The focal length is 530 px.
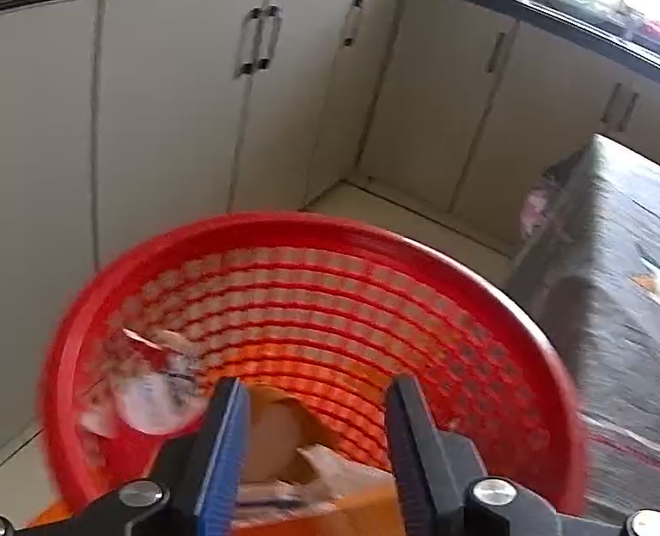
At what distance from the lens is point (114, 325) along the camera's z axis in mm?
204

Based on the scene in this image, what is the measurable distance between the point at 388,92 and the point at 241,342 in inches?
58.78

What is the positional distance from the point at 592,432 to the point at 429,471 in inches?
5.82

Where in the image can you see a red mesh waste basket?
(322, 284)

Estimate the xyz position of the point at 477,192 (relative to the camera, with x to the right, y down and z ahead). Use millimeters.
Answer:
(477, -241, 1651)

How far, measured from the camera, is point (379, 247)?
10.54 inches

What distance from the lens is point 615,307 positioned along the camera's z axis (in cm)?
27.3

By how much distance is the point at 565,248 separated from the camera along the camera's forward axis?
39.8 cm

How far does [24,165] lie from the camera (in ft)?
1.868

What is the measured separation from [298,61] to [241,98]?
20.5cm

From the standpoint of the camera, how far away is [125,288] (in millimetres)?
207

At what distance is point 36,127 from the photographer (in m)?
0.560

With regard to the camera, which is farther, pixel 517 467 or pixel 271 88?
pixel 271 88

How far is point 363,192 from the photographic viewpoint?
5.850 ft

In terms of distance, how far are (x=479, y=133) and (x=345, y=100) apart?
0.442m

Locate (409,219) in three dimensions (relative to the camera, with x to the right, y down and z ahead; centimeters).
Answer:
(26.4, -16.1, 173.8)

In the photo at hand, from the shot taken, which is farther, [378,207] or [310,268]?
[378,207]

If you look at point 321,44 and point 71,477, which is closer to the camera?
point 71,477
